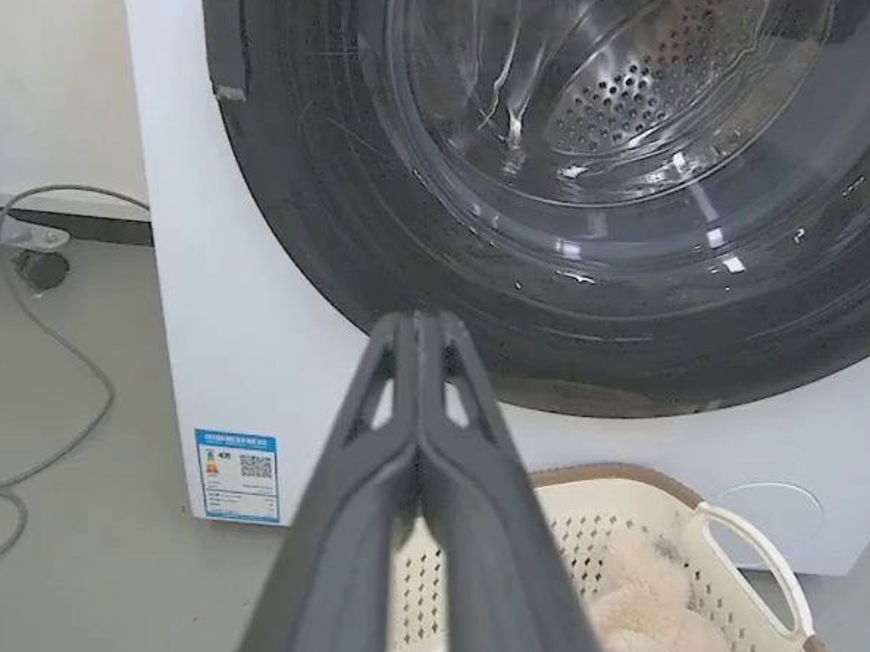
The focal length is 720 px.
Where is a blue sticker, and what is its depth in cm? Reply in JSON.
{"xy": [235, 454], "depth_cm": 61.3}
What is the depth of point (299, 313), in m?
0.531
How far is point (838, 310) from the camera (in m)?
0.455
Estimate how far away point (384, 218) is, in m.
0.460
